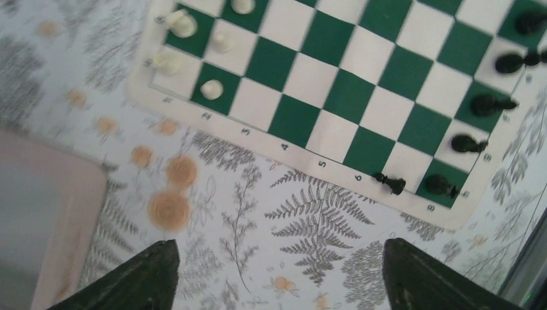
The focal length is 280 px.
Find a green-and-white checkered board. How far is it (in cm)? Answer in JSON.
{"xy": [352, 77], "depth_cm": 23.9}
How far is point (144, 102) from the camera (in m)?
0.248
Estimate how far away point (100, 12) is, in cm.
23.7
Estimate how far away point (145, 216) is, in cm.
26.6
